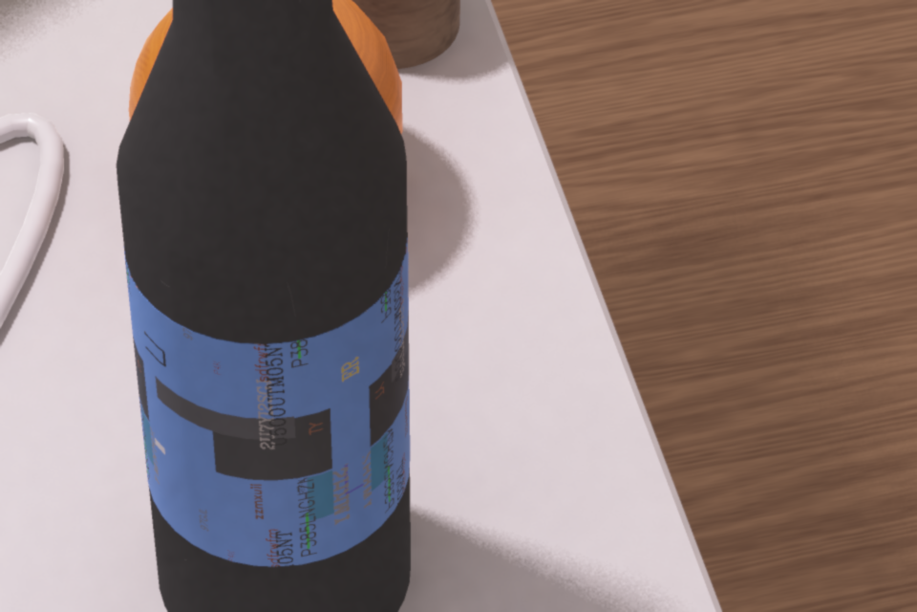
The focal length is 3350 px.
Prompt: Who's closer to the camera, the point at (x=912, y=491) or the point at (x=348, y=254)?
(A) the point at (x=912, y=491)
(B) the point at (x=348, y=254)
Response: (B)

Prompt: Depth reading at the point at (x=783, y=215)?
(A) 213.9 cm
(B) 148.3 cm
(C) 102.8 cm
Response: (A)

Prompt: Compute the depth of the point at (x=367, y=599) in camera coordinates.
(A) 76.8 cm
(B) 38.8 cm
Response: (A)

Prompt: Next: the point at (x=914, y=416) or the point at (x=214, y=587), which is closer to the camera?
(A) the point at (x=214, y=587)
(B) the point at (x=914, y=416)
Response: (A)

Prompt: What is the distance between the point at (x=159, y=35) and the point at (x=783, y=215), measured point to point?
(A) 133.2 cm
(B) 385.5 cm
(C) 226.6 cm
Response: (A)

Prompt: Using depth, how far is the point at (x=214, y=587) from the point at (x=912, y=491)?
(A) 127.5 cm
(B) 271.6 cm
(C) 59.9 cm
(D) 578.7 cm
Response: (A)

